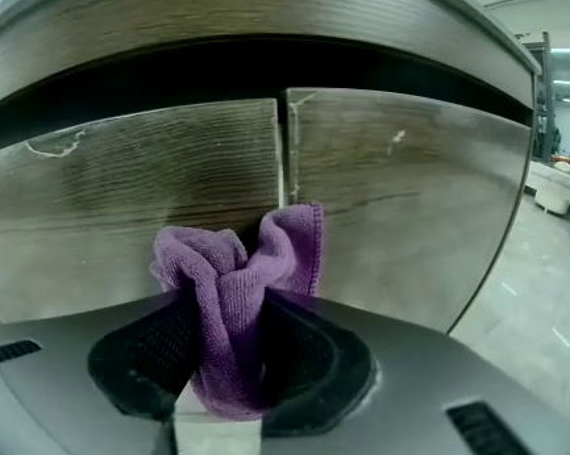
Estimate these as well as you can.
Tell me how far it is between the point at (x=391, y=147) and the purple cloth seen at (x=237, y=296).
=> About 12.2 centimetres.
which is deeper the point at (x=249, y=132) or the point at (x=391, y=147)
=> The point at (x=391, y=147).
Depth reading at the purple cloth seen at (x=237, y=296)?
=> About 8.6 centimetres.
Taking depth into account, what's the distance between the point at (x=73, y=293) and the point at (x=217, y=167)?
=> About 15.7 centimetres.
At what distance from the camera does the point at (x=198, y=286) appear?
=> About 8.5 centimetres.
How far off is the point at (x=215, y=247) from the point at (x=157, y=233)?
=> About 3.7 centimetres.
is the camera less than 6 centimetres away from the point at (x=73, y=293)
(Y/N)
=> N.
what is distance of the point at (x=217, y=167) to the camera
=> About 9.2 centimetres.
